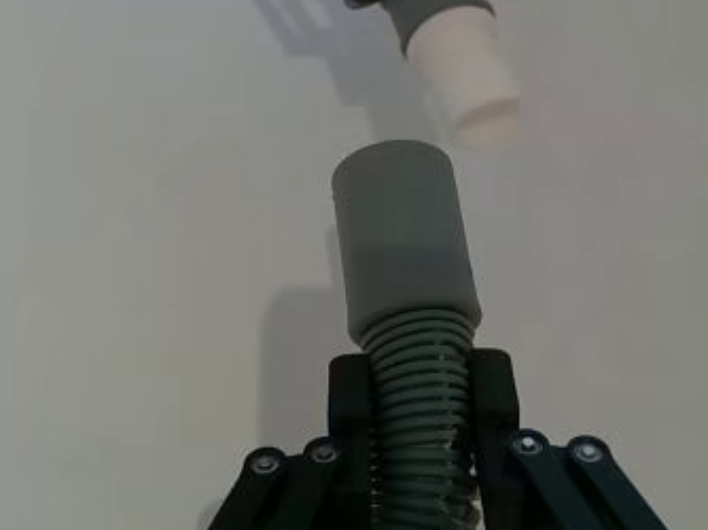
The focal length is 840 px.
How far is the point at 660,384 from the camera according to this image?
1.010 ft

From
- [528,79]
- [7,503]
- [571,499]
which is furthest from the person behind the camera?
[528,79]

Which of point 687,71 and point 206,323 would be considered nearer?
point 206,323

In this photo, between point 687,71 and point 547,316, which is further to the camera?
point 687,71

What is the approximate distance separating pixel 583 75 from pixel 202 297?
0.657 feet

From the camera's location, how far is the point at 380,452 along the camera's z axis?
157 mm

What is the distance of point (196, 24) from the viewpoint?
1.100 ft

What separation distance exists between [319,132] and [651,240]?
143mm

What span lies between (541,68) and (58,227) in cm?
21.4

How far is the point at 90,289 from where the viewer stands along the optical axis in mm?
282

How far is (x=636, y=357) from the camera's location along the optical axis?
12.25 inches

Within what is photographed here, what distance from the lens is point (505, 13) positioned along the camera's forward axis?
0.374 meters

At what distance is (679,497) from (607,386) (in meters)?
0.044

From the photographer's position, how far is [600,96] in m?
0.365

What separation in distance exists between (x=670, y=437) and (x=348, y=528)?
190 millimetres

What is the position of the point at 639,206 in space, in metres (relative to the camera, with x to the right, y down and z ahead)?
(0.119, -0.025, 0.343)

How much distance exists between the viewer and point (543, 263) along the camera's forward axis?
321mm

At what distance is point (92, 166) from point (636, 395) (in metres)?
0.214

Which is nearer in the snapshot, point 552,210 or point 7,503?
point 7,503

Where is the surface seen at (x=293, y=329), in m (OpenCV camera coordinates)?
(-0.020, 0.022, 0.287)

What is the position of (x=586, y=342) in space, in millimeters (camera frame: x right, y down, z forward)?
(86, 29, 309)

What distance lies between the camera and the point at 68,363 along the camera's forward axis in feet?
0.888

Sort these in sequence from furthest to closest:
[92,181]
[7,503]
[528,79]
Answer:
[528,79]
[92,181]
[7,503]
